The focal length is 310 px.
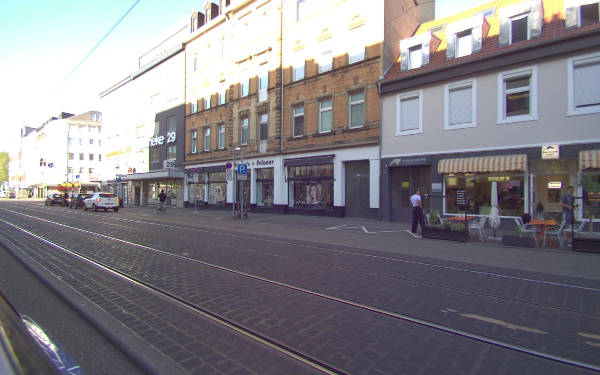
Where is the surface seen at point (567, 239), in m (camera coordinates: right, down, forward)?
(8.48, 1.62, 9.73)

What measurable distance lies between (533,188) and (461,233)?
14.9ft

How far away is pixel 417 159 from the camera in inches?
618

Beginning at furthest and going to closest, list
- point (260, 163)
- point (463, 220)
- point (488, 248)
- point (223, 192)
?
1. point (223, 192)
2. point (260, 163)
3. point (463, 220)
4. point (488, 248)

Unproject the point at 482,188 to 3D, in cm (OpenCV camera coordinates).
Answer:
(1114, 13, 1862)

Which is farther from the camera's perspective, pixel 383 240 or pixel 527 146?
pixel 527 146

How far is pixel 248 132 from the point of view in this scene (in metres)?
24.3

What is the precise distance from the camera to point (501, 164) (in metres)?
13.0

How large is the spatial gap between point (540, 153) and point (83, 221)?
20.5 metres

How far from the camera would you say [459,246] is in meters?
9.37

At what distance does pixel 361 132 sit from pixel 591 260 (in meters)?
12.1

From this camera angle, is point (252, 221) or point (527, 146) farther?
point (252, 221)

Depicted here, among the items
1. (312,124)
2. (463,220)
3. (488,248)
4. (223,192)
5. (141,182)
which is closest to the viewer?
(488,248)

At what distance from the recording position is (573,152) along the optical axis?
11.9 meters

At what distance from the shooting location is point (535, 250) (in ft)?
29.0

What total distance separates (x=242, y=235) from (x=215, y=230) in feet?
6.50

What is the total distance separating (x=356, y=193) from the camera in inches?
731

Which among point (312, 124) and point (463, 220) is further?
point (312, 124)

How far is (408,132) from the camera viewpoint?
16181mm

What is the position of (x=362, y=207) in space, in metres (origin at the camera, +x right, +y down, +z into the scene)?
(3.93, 1.18, 18.30)

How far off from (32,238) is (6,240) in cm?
61

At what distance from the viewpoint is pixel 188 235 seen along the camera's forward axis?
10335 mm

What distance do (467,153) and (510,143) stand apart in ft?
5.43
